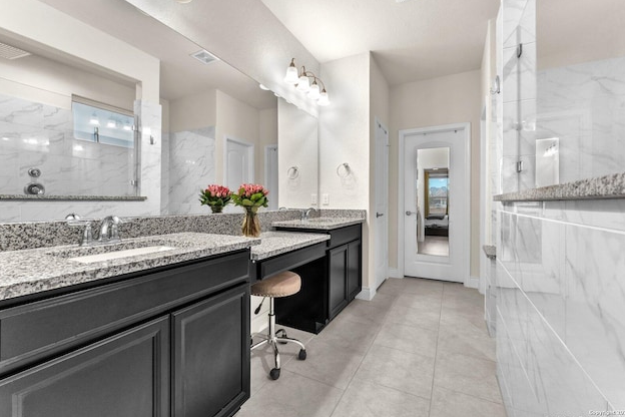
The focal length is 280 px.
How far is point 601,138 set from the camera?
49.2 inches

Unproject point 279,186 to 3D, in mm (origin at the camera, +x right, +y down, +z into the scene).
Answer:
(-319, -211, 2757)

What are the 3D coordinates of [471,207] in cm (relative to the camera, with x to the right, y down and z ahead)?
(201, -1, 360)

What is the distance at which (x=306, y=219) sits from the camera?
9.91 feet

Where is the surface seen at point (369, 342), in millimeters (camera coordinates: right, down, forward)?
(439, 1041, 2209)

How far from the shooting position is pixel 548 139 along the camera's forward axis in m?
1.59

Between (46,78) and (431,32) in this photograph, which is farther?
(431,32)

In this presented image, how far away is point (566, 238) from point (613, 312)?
25 centimetres

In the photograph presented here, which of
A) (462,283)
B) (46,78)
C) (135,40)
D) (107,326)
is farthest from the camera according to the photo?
(462,283)

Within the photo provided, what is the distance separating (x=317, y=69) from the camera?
335 cm

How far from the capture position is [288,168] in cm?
285

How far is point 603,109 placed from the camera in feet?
3.99

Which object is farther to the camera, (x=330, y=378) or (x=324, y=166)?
(x=324, y=166)

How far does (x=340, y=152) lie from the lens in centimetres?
327

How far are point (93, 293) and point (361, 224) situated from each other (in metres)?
2.62

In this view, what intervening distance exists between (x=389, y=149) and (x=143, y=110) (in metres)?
3.24

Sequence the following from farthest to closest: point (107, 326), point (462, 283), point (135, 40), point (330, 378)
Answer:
point (462, 283) → point (330, 378) → point (135, 40) → point (107, 326)

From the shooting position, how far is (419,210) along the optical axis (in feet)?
12.9

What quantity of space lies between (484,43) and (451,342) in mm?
2961

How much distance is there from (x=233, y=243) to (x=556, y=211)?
3.68ft

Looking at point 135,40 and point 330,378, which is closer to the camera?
point 135,40

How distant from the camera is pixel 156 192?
1.56 meters

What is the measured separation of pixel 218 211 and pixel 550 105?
6.85 ft
